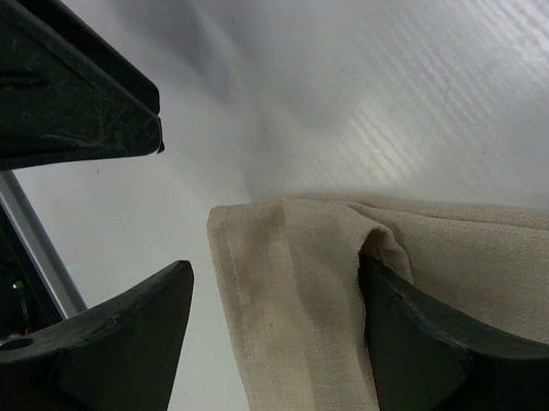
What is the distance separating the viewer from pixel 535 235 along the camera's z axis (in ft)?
0.399

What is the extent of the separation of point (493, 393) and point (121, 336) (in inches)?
2.83

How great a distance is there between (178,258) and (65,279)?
15.9 cm

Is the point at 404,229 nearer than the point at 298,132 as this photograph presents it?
Yes

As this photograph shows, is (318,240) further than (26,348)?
Yes

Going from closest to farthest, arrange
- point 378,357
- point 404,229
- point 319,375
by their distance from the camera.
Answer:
1. point 378,357
2. point 404,229
3. point 319,375

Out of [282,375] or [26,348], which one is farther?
[282,375]

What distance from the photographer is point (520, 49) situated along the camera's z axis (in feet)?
0.381

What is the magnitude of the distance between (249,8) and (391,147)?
86 mm

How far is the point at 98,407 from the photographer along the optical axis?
7.7 cm

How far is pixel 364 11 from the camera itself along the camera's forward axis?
143 millimetres

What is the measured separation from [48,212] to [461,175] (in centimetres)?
32.1

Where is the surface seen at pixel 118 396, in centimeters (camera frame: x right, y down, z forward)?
(-3.3, 4.1, 8.6)

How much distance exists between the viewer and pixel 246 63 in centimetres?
18.0

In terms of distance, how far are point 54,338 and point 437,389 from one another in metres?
0.073

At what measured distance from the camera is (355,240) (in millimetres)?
141

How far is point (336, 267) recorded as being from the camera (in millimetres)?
152

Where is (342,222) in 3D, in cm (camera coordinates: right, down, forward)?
(2.5, 0.6, 14.7)

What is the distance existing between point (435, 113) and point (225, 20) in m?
0.104

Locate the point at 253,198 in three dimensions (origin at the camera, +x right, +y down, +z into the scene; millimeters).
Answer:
(-10, -3, 193)

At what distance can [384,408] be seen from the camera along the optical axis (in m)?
0.111

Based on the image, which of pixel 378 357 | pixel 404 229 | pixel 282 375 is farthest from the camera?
pixel 282 375

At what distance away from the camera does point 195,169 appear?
214 mm
